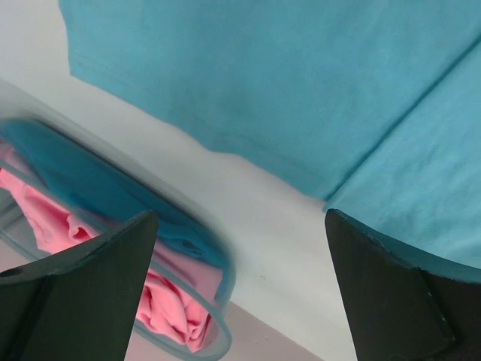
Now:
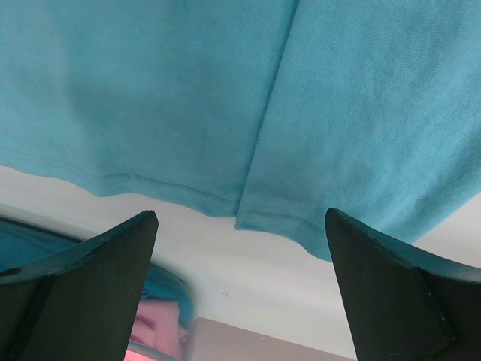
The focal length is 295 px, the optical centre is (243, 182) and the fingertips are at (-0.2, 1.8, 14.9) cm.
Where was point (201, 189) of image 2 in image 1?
[309, 165]
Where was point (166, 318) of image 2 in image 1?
[208, 282]
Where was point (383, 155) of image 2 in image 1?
out of view
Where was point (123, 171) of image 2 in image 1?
[241, 133]
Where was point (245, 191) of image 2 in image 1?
[350, 179]
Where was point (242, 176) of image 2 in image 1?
[354, 164]
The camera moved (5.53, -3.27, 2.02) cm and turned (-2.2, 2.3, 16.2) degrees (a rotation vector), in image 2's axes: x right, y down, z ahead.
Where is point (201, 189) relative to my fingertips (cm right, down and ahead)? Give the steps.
Same point in image 1: (309, 165)
Lens distortion: small
Corrected for the turn = (309, 165) rotated by (2.2, -2.3, -16.2) degrees = (288, 138)
Parallax in x = 288 − 201 = 87 px
Pixels from centre = 288 − 243 = 45 px
Depth = (focal length × move right − pixels from centre × move ahead) ÷ parallax = (295 × 5.53 − 45 × 2.02) ÷ 87 = (1631.35 − 90.9) ÷ 87 = 1540.45 ÷ 87 = 17.7 cm
Right of the camera = (x − centre x) × depth ÷ focal length = (201 − 243) × 17.7 ÷ 295 = -2.5 cm
Down from the camera = (y − centre y) × depth ÷ focal length = (189 − 182) × 17.7 ÷ 295 = 0.4 cm
Offset = (right, down, depth) − fingertips = (-2.5, 0.4, 17.7) − (-0.2, 1.8, 14.9) = (-2.3, -1.4, 2.8) cm
If I closed now, would that point be between the fingertips? no
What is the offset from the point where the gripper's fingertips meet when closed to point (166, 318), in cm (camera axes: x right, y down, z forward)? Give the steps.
Same point in image 1: (208, 282)
Lens distortion: small
Corrected for the turn = (208, 282) rotated by (2.2, -2.3, -16.2) degrees = (224, 277)
Parallax in x = 224 − 166 = 58 px
Pixels from centre = 224 − 243 = -19 px
Depth = (focal length × move right − pixels from centre × move ahead) ÷ parallax = (295 × 5.53 − (-19) × 2.02) ÷ 58 = (1631.35 − (-38.38)) ÷ 58 = 1669.73 ÷ 58 = 28.8 cm
Right of the camera = (x − centre x) × depth ÷ focal length = (166 − 243) × 28.8 ÷ 295 = -7.5 cm
Down from the camera = (y − centre y) × depth ÷ focal length = (318 − 182) × 28.8 ÷ 295 = 13.3 cm
Offset = (right, down, depth) − fingertips = (-7.5, 13.3, 28.8) − (-0.2, 1.8, 14.9) = (-7.3, 11.5, 13.9) cm
If I closed now, would that point be between the fingertips? no
